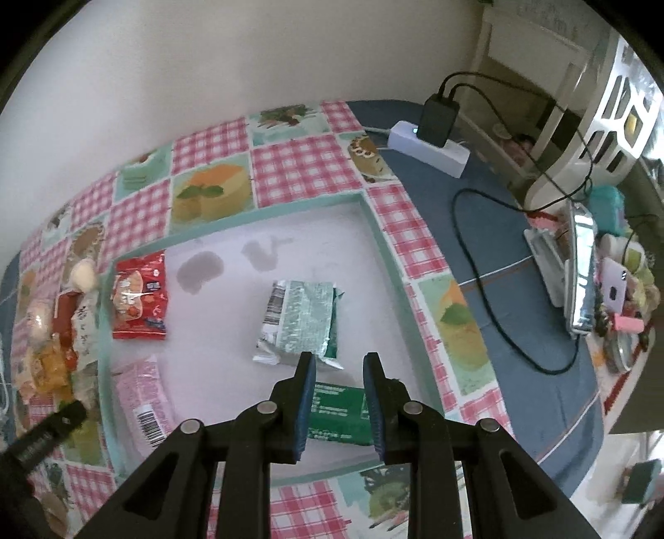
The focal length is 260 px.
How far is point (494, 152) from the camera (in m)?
0.35
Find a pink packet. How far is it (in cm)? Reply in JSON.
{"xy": [146, 406], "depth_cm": 14.4}
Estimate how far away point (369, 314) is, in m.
0.22
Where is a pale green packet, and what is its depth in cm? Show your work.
Pixel: (301, 315)
Edge pixels: (263, 320), (336, 326)
Apparent size = sqrt((336 - 263)^2 + (326 - 320)^2) = 73 px
Physical size ≈ 5.4 cm
Distance = focal length * physical size / apparent size = 260 * 5.4 / 73 = 19.2 cm
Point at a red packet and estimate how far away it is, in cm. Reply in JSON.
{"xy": [139, 298], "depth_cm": 18.7}
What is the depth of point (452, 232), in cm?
26.1
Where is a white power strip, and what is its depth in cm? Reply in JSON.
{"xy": [450, 158], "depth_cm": 28.3}
